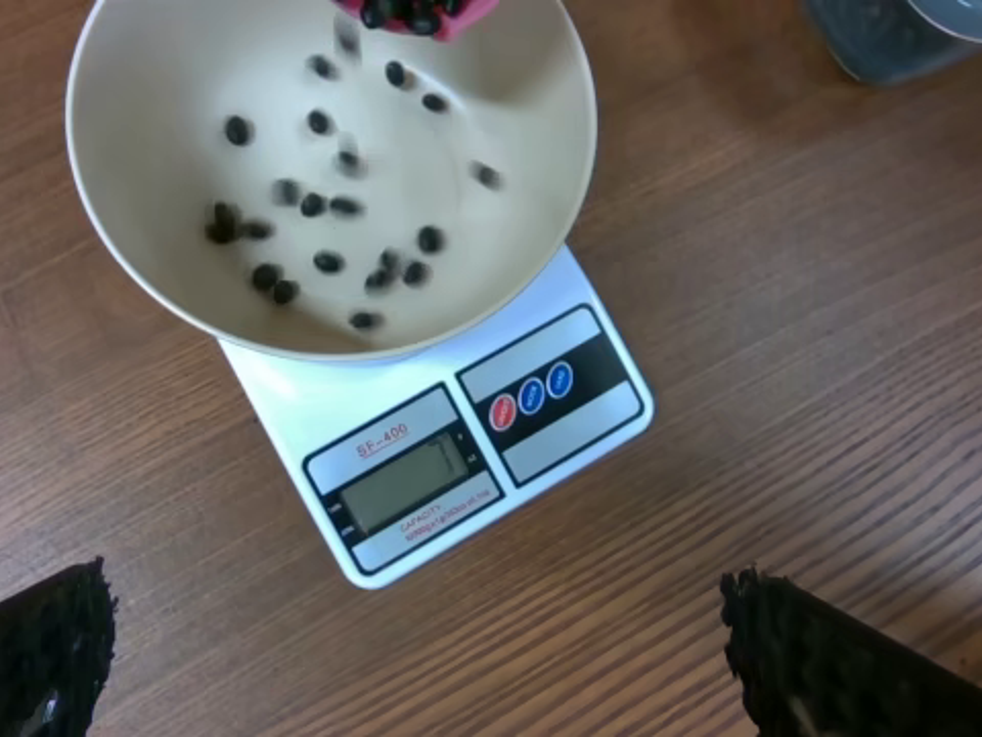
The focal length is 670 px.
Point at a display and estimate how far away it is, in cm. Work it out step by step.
Location: (426, 469)
Edges: (353, 513), (456, 451)
Size in the image = √((456 − 353)² + (513 − 451)²) = 120 px
Physical size ≈ 4.9 cm
Depth = focal length × physical size ÷ size in the image = 670 × 4.9 ÷ 120 = 27.4 cm
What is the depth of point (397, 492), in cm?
27.3
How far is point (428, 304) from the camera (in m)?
0.26
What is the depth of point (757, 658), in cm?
9.3
